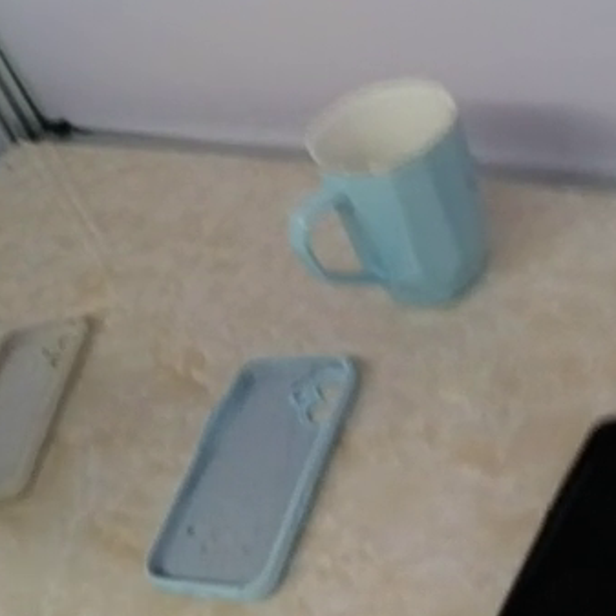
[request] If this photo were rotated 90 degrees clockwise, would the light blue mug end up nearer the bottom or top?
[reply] bottom
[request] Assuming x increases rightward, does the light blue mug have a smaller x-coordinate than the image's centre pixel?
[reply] no
